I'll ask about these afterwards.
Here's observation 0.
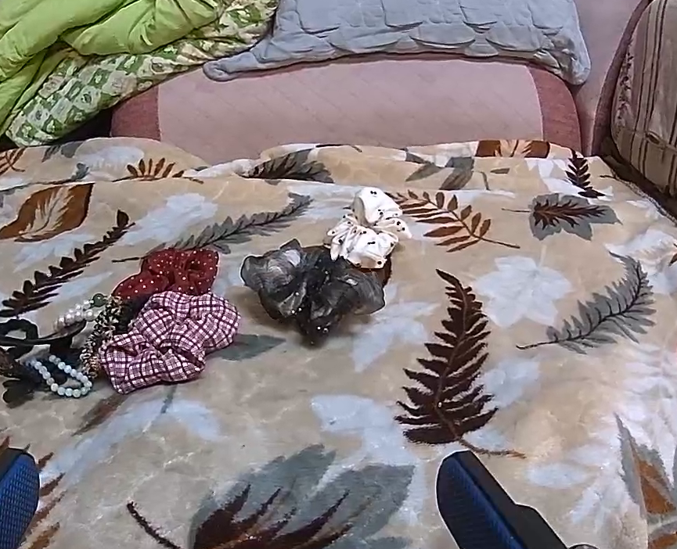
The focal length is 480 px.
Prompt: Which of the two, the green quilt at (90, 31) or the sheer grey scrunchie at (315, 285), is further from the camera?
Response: green quilt

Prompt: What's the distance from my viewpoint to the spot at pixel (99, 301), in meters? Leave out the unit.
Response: 0.392

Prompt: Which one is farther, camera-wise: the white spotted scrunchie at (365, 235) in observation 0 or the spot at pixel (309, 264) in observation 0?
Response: white spotted scrunchie at (365, 235) in observation 0

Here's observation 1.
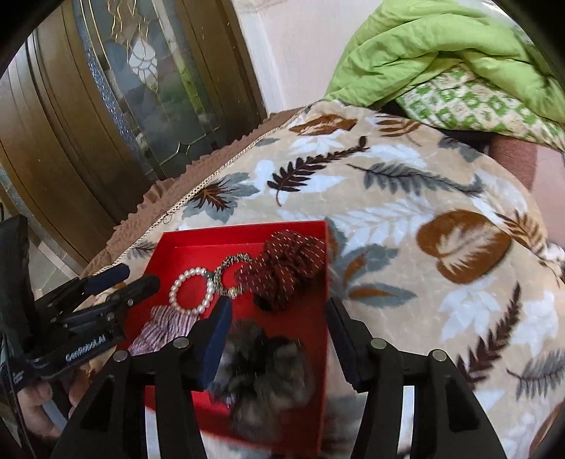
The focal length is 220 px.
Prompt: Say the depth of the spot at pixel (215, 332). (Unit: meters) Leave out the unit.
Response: 0.088

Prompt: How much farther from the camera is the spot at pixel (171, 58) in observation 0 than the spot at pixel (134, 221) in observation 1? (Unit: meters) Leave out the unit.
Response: 0.285

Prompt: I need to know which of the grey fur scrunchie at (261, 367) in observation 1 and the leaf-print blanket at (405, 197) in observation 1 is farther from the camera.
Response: leaf-print blanket

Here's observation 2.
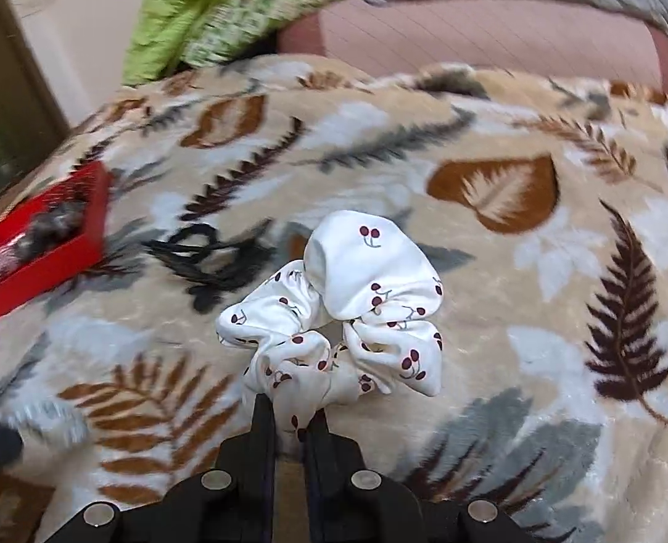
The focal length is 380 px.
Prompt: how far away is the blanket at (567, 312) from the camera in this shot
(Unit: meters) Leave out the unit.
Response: 0.213

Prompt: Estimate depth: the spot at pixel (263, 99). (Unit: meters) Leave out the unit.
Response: 0.488

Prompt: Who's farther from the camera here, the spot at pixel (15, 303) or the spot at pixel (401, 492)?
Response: spot at pixel (15, 303)

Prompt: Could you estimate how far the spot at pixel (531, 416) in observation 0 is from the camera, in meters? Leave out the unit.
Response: 0.254

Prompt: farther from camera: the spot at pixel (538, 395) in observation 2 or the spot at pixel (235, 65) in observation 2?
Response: spot at pixel (235, 65) in observation 2

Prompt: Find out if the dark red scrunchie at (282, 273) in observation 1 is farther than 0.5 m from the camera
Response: No.

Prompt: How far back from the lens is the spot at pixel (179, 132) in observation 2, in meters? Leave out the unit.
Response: 0.535

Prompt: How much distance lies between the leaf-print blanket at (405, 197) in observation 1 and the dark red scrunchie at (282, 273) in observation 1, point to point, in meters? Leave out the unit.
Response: 0.209

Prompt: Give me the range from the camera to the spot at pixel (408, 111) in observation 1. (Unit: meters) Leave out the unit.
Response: 0.329

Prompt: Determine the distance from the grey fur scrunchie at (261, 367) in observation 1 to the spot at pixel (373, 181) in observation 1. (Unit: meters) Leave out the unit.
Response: 0.287

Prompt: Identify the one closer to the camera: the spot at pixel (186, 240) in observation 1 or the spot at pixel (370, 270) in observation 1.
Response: spot at pixel (370, 270) in observation 1

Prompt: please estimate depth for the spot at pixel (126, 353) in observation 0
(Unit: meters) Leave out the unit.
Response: 0.289

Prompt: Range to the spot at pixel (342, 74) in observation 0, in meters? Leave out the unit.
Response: 0.704

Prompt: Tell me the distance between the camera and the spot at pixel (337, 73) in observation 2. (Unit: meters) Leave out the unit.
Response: 0.542

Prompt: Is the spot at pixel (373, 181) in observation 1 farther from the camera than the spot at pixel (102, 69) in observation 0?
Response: No.

